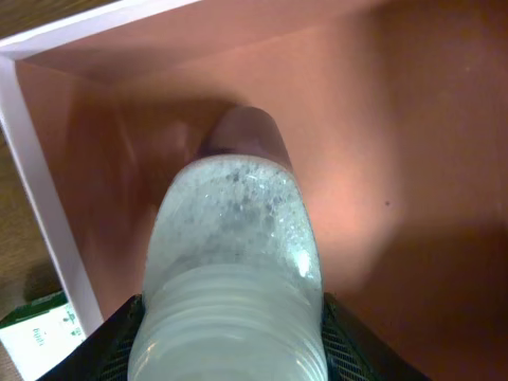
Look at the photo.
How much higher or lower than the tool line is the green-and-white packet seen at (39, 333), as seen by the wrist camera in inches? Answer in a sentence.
Looking through the wrist camera, the vertical separation between the gripper's forward line and the green-and-white packet seen at (39, 333) is 3.2 inches down.
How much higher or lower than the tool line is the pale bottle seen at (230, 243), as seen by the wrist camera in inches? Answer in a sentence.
Looking through the wrist camera, the vertical separation between the gripper's forward line and the pale bottle seen at (230, 243) is 1.0 inches up.
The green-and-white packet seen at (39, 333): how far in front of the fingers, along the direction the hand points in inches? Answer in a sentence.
The green-and-white packet seen at (39, 333) lies ahead of the gripper tips, along the gripper axis, by 2.5 inches.
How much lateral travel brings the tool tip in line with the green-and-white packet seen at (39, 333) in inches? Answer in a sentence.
For the fingers to line up with the green-and-white packet seen at (39, 333), the hand should shift 4.3 inches to the left.
